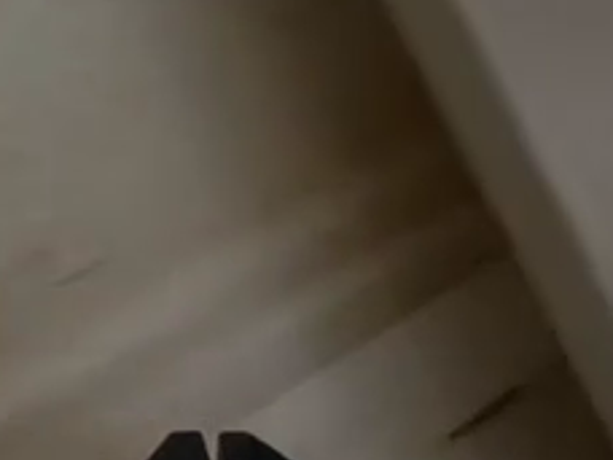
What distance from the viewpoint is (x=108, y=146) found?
13.9cm

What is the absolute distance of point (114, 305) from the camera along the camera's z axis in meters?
0.134

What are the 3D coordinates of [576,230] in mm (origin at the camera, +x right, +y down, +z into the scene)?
(33, 0, 119)

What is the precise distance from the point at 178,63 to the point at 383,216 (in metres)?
0.044

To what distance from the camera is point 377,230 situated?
0.512ft

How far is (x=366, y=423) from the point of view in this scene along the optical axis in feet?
0.484

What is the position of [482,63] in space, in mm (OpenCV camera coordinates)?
(21, -21, 119)

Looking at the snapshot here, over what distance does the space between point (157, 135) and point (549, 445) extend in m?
0.088

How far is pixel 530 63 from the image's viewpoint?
0.398ft

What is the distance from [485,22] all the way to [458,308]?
5.6 centimetres

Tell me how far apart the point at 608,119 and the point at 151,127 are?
0.218 feet

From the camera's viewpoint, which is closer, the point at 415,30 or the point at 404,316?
the point at 415,30

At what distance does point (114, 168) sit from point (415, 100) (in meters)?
0.057

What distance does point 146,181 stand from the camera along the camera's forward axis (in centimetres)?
14.0

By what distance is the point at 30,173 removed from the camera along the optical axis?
133 millimetres

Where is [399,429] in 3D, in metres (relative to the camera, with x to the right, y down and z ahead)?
(0.015, 0.034, 0.150)

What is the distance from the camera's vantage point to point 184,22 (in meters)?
0.149

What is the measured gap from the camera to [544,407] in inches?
6.41
